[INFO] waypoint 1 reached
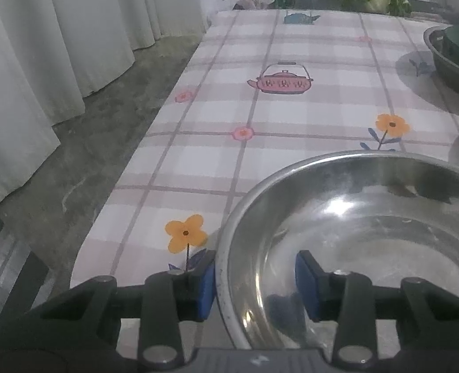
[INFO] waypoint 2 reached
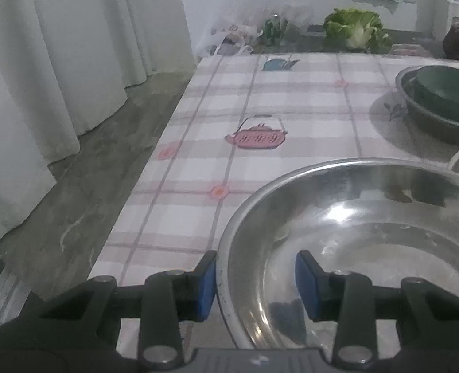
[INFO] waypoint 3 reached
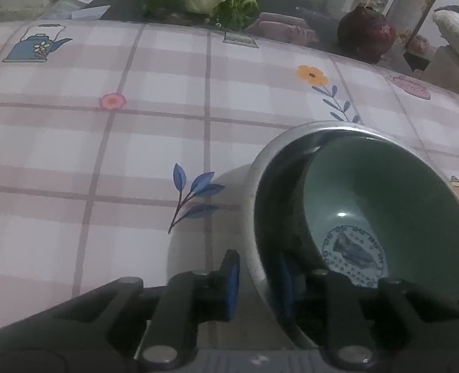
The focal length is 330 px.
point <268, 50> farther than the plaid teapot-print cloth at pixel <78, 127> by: 11 centimetres.
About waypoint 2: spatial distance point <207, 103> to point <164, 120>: 100 centimetres.
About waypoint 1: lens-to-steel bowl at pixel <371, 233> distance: 19 centimetres.
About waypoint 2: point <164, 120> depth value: 145 centimetres.
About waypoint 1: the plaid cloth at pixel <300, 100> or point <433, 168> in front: Point <433, 168>.
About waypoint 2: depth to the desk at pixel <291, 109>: 45 centimetres.
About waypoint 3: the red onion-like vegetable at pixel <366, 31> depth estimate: 45 centimetres.
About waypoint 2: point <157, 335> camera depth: 7 centimetres.
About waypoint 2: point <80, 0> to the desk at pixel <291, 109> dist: 131 centimetres.
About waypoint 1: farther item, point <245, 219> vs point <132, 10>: Point <132, 10>.
